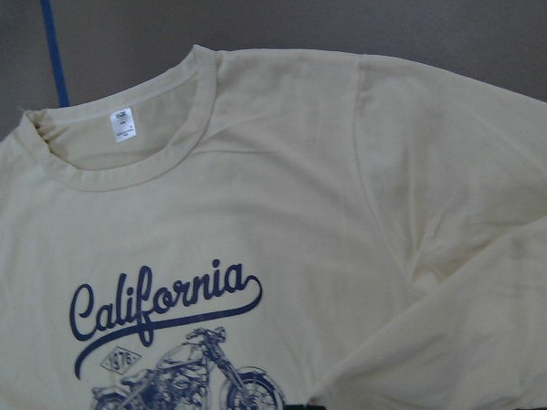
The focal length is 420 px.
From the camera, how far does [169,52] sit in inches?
13.87

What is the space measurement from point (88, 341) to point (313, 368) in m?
0.19

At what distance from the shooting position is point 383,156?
303 millimetres

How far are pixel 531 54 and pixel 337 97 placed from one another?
131mm

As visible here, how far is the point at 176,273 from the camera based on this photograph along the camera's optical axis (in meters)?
0.34

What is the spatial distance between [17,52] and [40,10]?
0.147ft

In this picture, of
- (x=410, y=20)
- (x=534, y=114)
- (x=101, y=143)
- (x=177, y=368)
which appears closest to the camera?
(x=534, y=114)

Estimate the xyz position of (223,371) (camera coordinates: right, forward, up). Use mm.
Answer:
(-39, 325, -128)

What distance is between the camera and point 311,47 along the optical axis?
1.049 ft

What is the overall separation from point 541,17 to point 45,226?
1.382 ft

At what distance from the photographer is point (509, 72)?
0.937 ft

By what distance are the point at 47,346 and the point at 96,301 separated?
0.216ft

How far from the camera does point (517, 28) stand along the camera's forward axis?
11.24 inches

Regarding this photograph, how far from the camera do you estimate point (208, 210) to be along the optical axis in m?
0.33

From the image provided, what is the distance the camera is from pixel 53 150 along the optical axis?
0.38 m

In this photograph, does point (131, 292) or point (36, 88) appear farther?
point (36, 88)

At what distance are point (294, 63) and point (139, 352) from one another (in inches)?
10.18

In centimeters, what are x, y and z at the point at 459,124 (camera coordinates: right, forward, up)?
(12.8, 29.2, 5.5)

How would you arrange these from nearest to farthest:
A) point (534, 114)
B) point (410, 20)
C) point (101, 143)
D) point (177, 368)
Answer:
1. point (534, 114)
2. point (410, 20)
3. point (177, 368)
4. point (101, 143)

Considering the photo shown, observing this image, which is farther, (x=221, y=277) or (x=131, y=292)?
(x=131, y=292)

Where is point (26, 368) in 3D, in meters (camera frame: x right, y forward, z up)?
(-0.219, 0.372, -0.145)

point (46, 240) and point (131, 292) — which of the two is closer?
point (131, 292)

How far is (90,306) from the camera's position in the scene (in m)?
0.35
